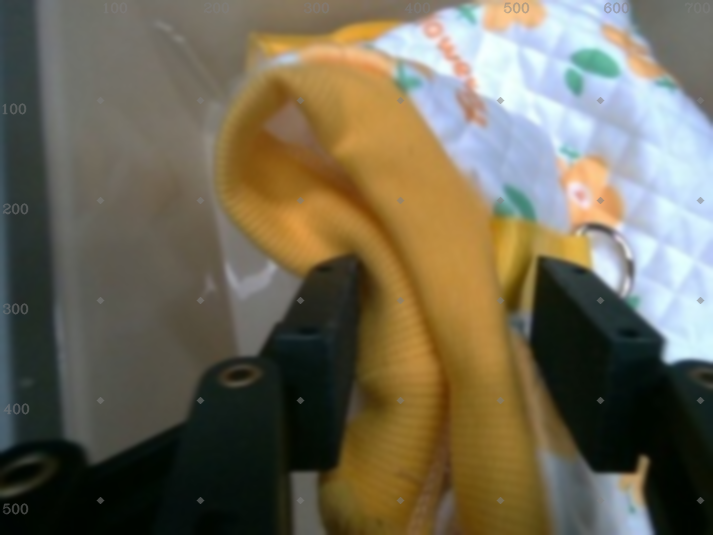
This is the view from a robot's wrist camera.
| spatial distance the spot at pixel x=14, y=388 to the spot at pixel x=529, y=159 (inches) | 4.4 |
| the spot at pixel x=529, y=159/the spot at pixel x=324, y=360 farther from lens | spot at pixel x=529, y=159 |
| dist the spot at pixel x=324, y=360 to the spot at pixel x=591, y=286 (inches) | 1.9 |
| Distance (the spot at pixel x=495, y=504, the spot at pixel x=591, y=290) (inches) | 1.6 |
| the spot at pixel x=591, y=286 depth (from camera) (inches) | 3.2 |
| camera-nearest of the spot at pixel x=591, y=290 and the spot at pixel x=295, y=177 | spot at pixel x=591, y=290 |
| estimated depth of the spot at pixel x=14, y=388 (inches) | 3.2 |
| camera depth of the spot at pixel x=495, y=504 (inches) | 3.1 |
